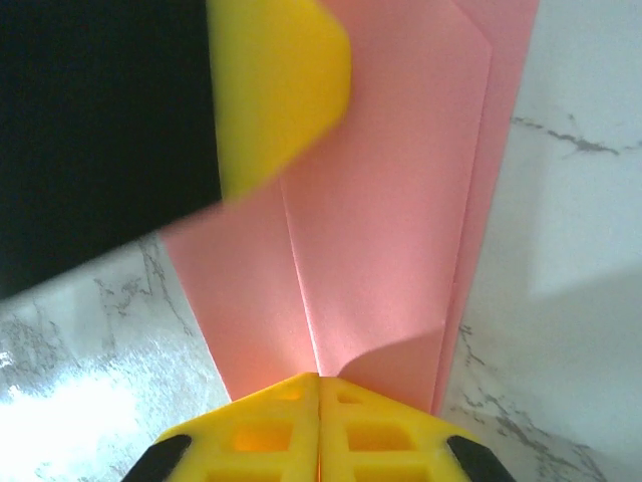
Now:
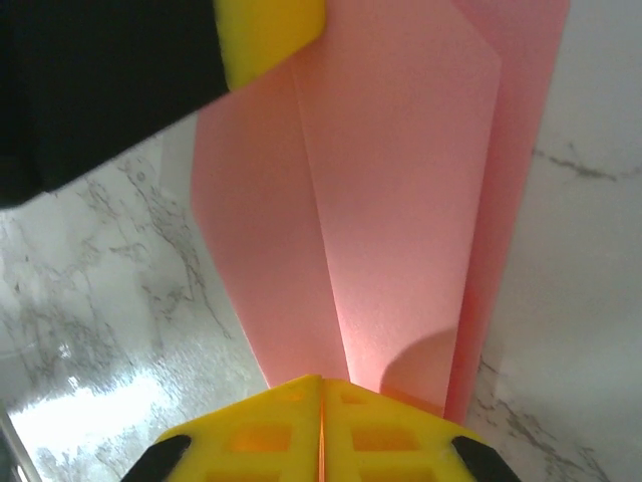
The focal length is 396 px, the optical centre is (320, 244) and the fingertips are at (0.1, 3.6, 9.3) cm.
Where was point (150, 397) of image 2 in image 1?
[101, 402]
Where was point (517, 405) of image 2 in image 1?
[507, 401]
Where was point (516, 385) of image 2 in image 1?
[506, 379]
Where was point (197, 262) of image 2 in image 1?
[155, 251]
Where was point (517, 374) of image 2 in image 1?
[507, 367]
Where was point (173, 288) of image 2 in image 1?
[128, 280]
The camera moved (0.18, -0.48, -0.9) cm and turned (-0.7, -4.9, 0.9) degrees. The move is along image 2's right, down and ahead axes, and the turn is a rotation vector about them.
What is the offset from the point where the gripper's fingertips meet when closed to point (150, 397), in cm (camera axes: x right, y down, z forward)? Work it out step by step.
Match in image 1: (101, 402)
Lens distortion: small
Corrected for the turn = (101, 402) rotated by (0.7, 4.9, -0.9) degrees = (147, 393)
Shift in y = 393 - 397 = -4 px, too small to triangulate
Depth by eye ~ 16.4 cm
Right of the camera = (x - centre x) * depth / focal length = (150 - 320) * 16.4 / 396 = -7.0 cm
Down from the camera = (y - centre y) * depth / focal length = (397 - 244) * 16.4 / 396 = 6.3 cm
From the fingertips = (right, down, depth) - fingertips = (-7.0, 6.3, 16.4) - (0.1, 3.6, 9.3) = (-7.1, 2.7, 7.1) cm
Between the fingers? no
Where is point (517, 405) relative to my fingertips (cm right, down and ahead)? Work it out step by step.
Match in image 1: (507, 401)
Lens distortion: small
Corrected for the turn = (507, 401) rotated by (0.7, 4.9, -0.9) degrees = (552, 399)
Shift in x = 552 - 517 = 35 px
Pixels from centre = 552 - 320 = 232 px
Depth = (focal length * move right - pixels from centre * move ahead) / shift = (396 * 0.18 - 232 * (-0.9)) / 35 = (71.28 - (-208.8)) / 35 = 280.08 / 35 = 8.0 cm
Right of the camera = (x - centre x) * depth / focal length = (517 - 320) * 8.0 / 396 = 4.0 cm
Down from the camera = (y - centre y) * depth / focal length = (405 - 244) * 8.0 / 396 = 3.3 cm
From the fingertips = (right, down, depth) - fingertips = (4.0, 3.3, 8.0) - (0.1, 3.6, 9.3) = (3.9, -0.3, -1.3) cm
Between the fingers? maybe
